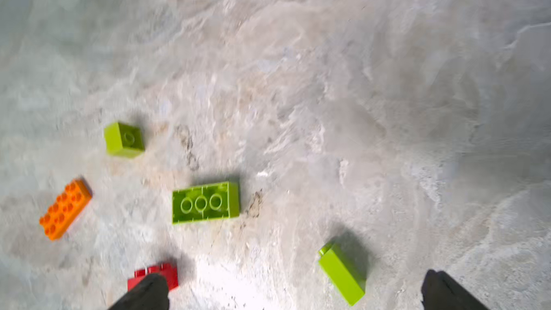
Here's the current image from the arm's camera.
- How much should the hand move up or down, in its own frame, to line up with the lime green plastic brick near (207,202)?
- Shift 9.0 cm down.
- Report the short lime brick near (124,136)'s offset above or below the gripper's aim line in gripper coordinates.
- It's 5.4 cm down.
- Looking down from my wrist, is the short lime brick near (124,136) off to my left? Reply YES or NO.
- YES
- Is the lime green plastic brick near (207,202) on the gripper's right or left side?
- That's left.
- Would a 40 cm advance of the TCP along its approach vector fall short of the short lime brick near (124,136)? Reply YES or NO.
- NO
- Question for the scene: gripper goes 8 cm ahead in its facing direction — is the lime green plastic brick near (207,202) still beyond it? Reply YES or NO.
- YES
